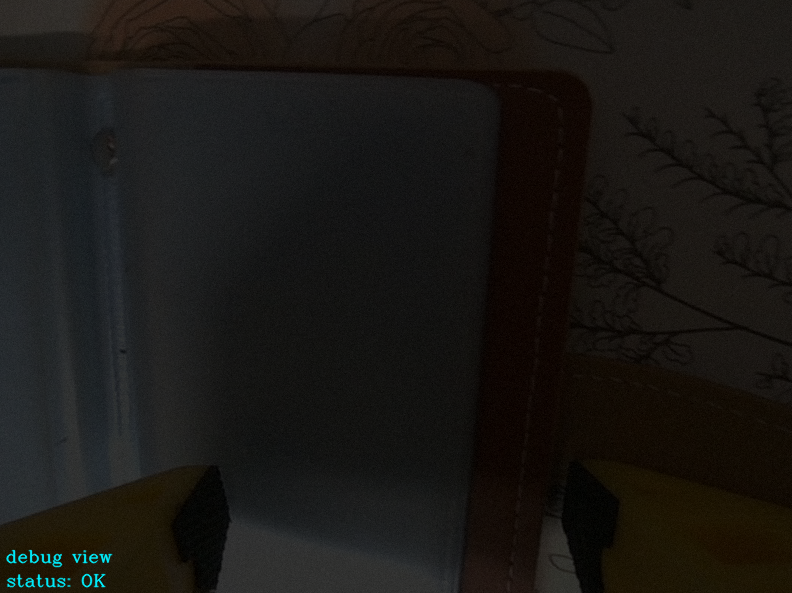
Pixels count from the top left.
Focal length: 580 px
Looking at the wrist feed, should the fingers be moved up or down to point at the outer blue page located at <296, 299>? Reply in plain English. For the jaws to point directly at the outer blue page located at <296, 299>, the camera frame direction is up.
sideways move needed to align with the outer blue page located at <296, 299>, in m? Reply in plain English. The lateral move that lines the hand up with the outer blue page located at <296, 299> is 0.015 m to the left.
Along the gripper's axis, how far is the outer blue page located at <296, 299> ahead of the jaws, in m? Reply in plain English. The fingertips would draw even with the outer blue page located at <296, 299> after a forward move of 0.006 m.
